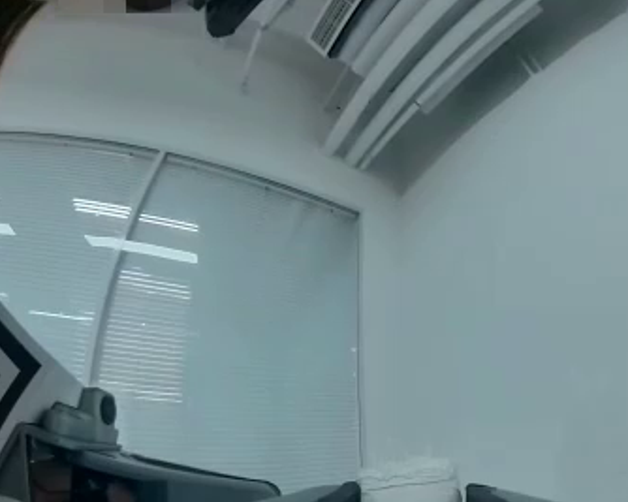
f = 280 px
[request] Camera distance of pixel [209, 258], in cm?
[reply] Around 129.6cm
[request] Camera distance of pixel [589, 414], in cm?
[reply] Around 45.1cm
[request] Camera distance of pixel [284, 386], in cm?
[reply] Around 110.5cm
[request] Camera distance of pixel [435, 243], in cm?
[reply] Around 146.6cm
[request] Camera distance of pixel [442, 192], in cm?
[reply] Around 156.9cm
[request] Camera distance of pixel [234, 465], in cm?
[reply] Around 87.8cm
[request] Camera-to-pixel [510, 181] range, in cm?
[reply] Around 110.9cm
